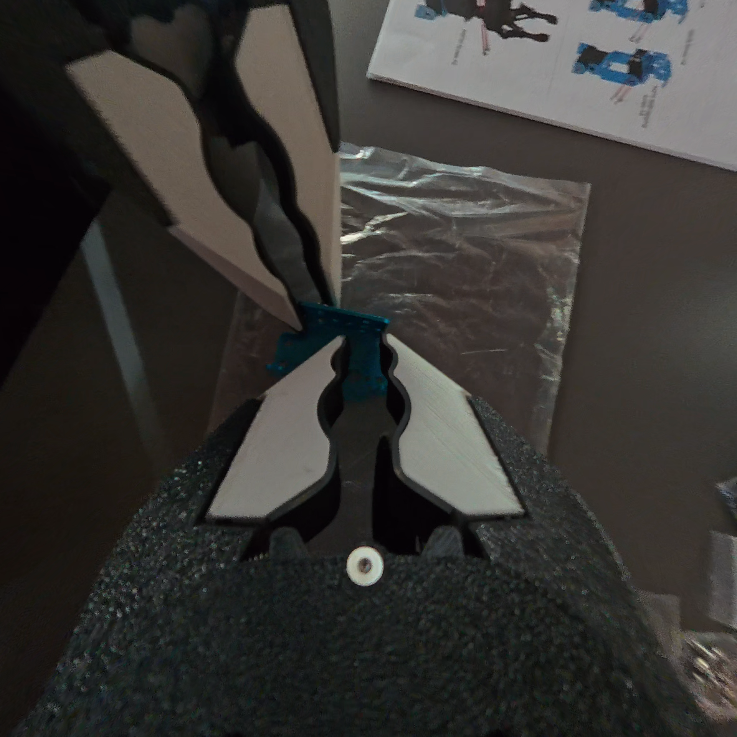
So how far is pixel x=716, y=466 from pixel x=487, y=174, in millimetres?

193

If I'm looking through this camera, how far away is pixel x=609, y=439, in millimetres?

160

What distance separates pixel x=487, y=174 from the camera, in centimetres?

17.1

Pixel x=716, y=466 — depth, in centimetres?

15.8

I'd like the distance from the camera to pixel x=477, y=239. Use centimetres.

16.9

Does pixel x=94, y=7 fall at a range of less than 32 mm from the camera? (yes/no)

No.

